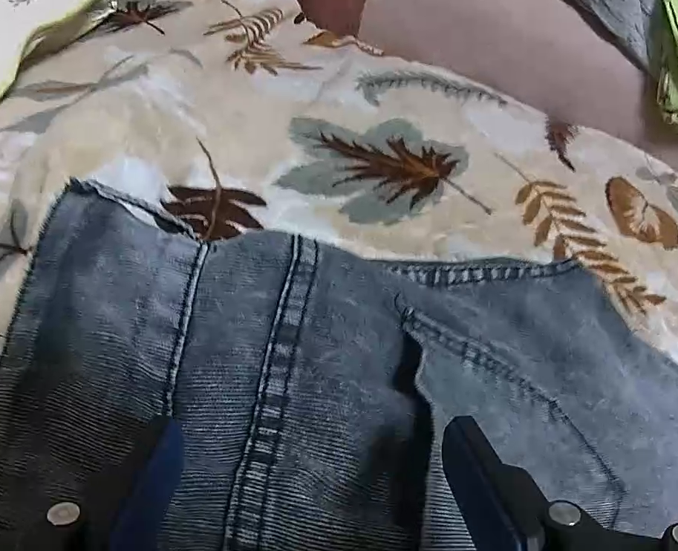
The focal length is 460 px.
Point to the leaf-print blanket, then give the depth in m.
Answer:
(179, 93), 0.273 m

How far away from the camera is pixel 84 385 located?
13.1 cm

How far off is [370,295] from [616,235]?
317 millimetres

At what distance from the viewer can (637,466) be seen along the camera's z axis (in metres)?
0.184

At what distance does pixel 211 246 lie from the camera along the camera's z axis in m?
0.178

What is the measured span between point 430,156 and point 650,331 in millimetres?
219

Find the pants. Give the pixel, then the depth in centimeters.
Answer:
[313, 390], 14.5 centimeters

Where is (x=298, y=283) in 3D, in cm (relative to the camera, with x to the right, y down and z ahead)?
(-1.5, 0.3, 17.0)

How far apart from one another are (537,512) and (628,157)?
632 millimetres

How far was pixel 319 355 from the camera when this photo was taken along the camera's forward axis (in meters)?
0.153

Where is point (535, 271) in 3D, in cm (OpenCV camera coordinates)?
(11.4, -0.4, 24.9)

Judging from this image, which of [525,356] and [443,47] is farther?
[443,47]

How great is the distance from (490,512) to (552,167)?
1.340 ft

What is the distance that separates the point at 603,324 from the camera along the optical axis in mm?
240

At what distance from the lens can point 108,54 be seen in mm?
345

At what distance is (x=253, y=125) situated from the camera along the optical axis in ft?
1.018

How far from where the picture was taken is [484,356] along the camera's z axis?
19.1 cm

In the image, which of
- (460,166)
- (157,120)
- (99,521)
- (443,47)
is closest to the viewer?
(99,521)

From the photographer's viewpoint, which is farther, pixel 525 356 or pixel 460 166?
pixel 460 166
